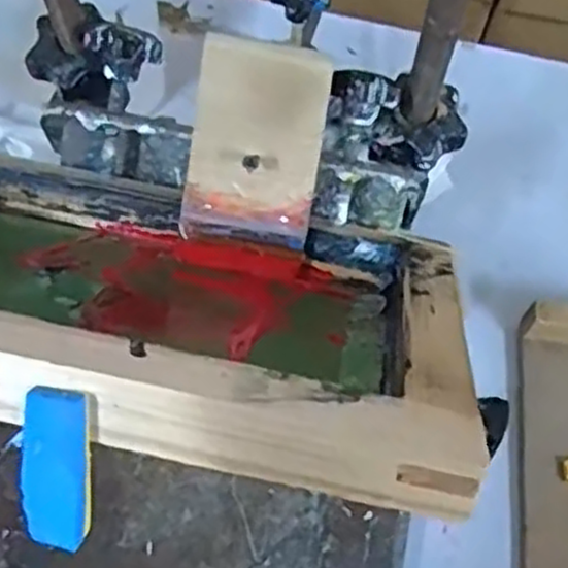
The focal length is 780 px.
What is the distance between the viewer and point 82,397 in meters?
0.239

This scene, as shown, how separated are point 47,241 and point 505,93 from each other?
456 millimetres

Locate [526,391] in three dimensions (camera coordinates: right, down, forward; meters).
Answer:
(0.170, 0.075, 0.547)

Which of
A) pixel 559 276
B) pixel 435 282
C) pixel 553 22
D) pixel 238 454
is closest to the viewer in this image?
pixel 238 454

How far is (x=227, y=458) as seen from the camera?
241 mm

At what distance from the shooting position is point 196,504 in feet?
1.460

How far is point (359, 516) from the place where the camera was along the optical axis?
17.54 inches

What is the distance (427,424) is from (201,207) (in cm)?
17.9

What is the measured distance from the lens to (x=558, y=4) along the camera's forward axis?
3.509 feet

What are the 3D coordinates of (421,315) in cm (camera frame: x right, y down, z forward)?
(5.6, 1.3, 31.8)

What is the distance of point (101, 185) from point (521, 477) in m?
0.330

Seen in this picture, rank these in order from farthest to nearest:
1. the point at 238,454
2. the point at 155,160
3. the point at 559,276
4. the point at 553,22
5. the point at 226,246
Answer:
the point at 553,22
the point at 559,276
the point at 155,160
the point at 226,246
the point at 238,454

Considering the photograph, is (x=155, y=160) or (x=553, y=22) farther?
(x=553, y=22)

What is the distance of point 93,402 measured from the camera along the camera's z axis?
0.240 m

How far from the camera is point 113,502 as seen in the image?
1.451 feet

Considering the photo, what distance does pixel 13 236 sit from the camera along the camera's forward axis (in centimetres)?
38.9

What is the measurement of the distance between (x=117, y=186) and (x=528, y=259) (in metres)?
0.343

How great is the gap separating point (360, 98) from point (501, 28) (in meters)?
0.837

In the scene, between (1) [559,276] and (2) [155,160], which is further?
(1) [559,276]

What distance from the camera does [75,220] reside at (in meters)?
0.413

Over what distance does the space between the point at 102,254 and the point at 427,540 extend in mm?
283

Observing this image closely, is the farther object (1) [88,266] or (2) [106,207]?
(2) [106,207]

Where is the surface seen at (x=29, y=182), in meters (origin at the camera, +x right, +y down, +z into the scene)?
(-0.134, -0.053, 0.413)
